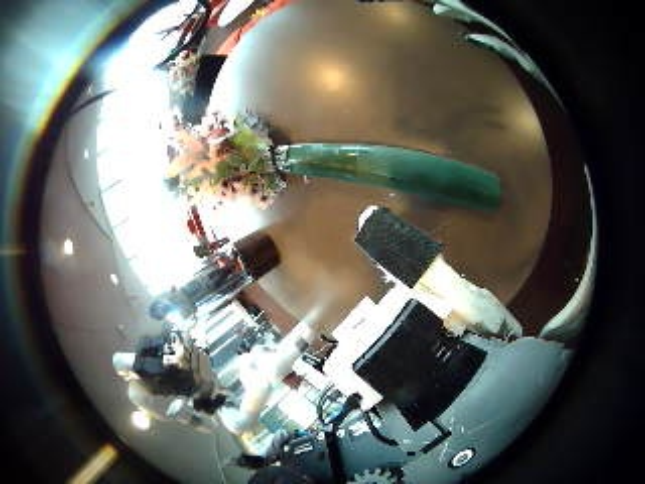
Prompt: Tell me the distance from the viewpoint to the spot at (x=323, y=293). Answer in a sentence.
Response: The spot at (x=323, y=293) sits 14 inches from the camera.

Prompt: Judging by depth only, is the spot at (x=315, y=210) nearer to the viewer than the spot at (x=240, y=253)? (Y/N)
Response: Y

Prompt: What's the depth of the spot at (x=305, y=117) in this frame? Answer in a sentence.
Response: The camera sees the spot at (x=305, y=117) at a depth of 7 inches.

Prompt: Looking at this photo, would you say the spot at (x=331, y=124) is nearer to the camera than the spot at (x=204, y=281)? (Y/N)
Response: Y

